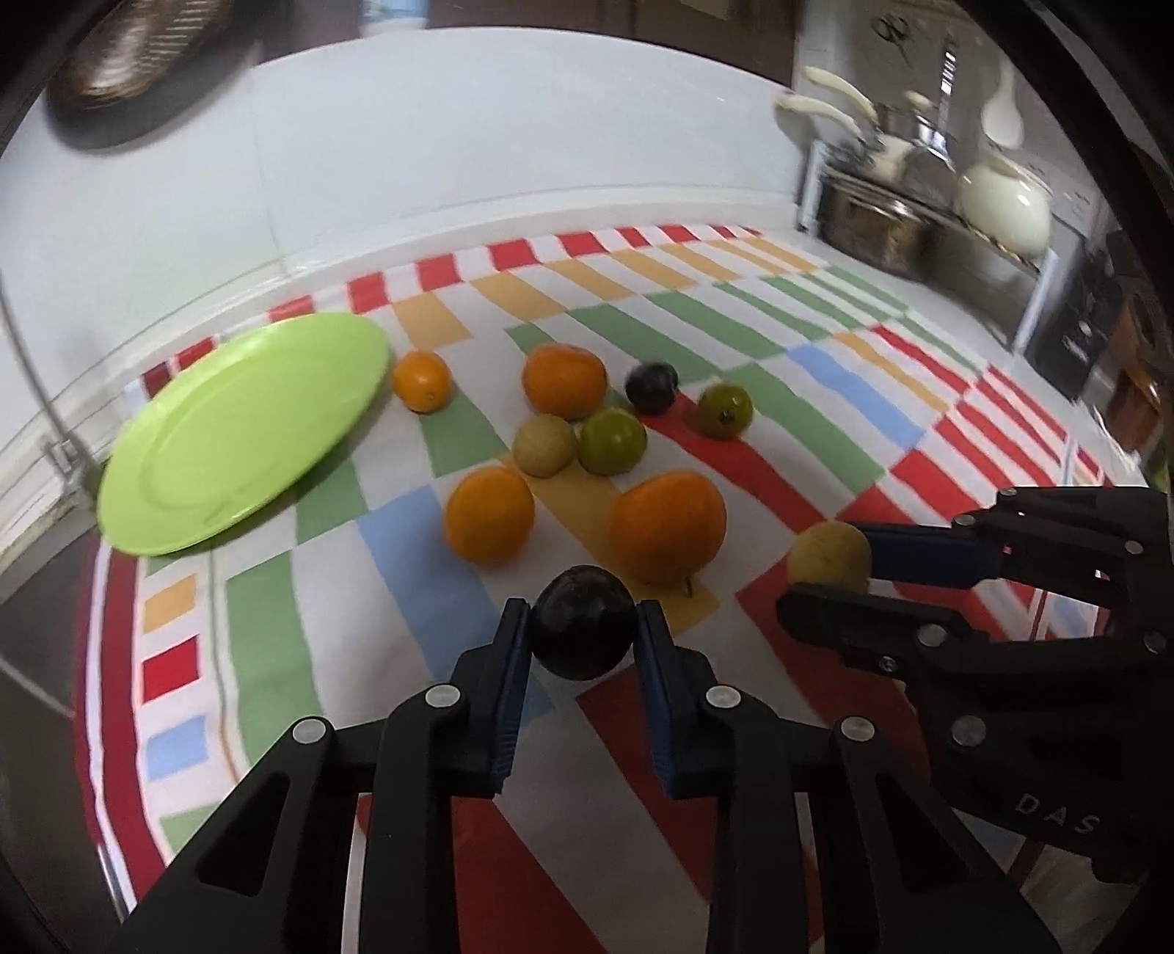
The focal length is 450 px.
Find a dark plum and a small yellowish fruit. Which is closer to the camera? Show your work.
Dark plum: at (582, 622), depth ≈ 10.8 cm
Small yellowish fruit: at (544, 446), depth ≈ 18.1 cm
Depths: 10.8 < 18.1
Closer to the camera: dark plum
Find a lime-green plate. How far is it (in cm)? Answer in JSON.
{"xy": [241, 434], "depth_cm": 20.9}
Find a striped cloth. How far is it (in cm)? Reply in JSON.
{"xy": [844, 382], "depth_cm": 25.7}
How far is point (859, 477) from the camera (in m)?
0.20
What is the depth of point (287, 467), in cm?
17.8
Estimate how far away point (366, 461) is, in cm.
19.8
